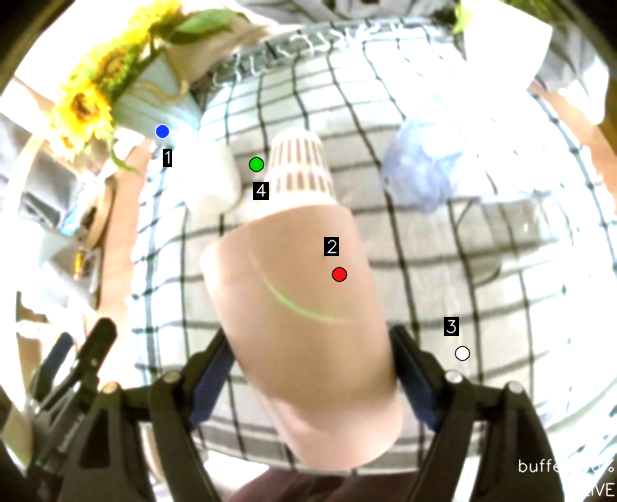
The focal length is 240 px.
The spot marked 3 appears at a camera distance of 15.5 cm.
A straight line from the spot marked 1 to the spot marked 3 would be 49.2 cm long.
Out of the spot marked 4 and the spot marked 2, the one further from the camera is the spot marked 4.
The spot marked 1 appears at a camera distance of 29.0 cm.
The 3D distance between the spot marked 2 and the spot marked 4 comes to 23.3 cm.
